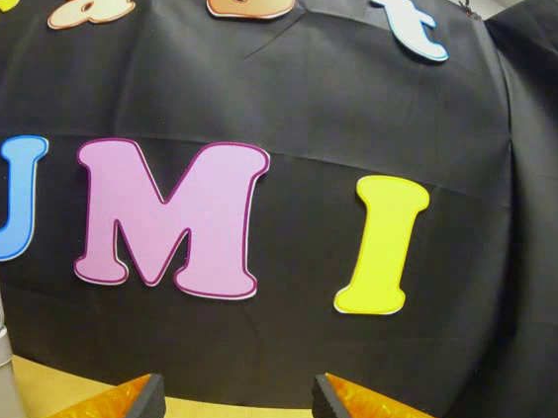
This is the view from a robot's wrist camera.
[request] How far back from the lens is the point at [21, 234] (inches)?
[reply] 19.0 in
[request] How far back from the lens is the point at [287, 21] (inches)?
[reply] 21.7 in
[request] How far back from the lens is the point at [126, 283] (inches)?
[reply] 20.3 in
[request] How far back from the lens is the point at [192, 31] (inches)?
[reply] 20.5 in
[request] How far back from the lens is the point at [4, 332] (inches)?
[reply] 10.1 in
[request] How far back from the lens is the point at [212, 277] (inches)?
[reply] 20.8 in
